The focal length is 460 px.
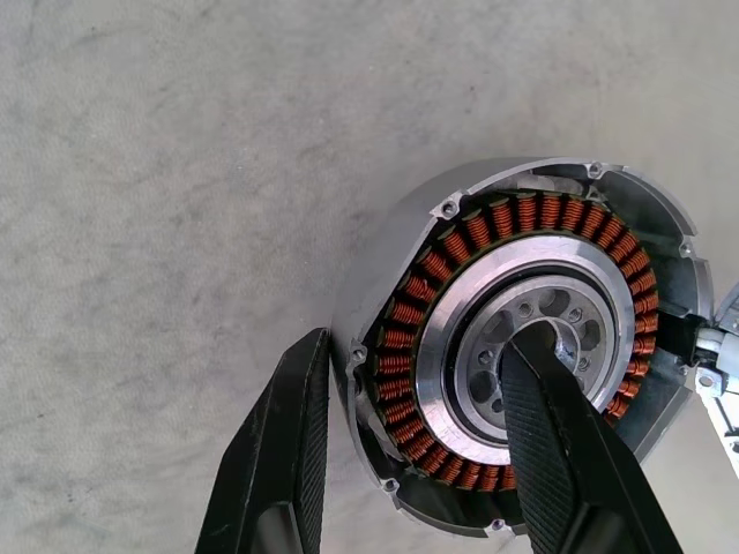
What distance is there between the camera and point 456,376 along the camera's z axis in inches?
3.79

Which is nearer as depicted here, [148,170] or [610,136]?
[148,170]

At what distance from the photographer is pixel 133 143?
10.7 cm

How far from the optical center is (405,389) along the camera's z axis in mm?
96

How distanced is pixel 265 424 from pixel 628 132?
0.142 metres

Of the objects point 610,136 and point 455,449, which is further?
point 610,136

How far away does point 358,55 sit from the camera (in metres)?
0.119

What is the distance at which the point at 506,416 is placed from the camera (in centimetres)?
9.3

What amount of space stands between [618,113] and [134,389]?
0.529ft

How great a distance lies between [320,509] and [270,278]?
0.192ft

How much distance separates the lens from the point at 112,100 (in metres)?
0.105

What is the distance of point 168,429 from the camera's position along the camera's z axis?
0.115 m

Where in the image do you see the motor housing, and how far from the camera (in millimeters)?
(462, 291), 92 millimeters

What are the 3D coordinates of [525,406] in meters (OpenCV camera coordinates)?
(0.029, 0.023, 0.081)

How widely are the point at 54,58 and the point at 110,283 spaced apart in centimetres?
5.2

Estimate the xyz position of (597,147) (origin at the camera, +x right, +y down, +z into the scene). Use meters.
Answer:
(0.072, -0.041, 0.142)

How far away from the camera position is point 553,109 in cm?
13.6
